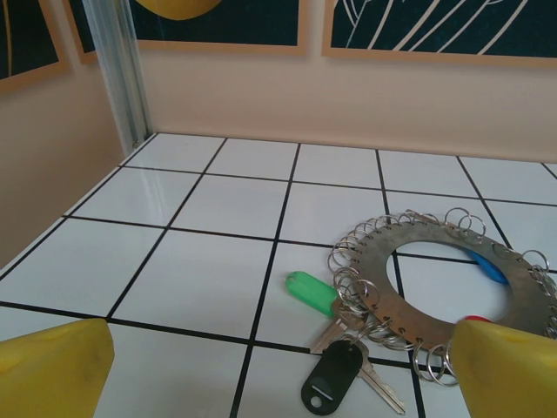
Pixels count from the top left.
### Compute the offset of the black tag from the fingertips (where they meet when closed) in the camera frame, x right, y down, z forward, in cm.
(3.1, 6.0, 10.2)

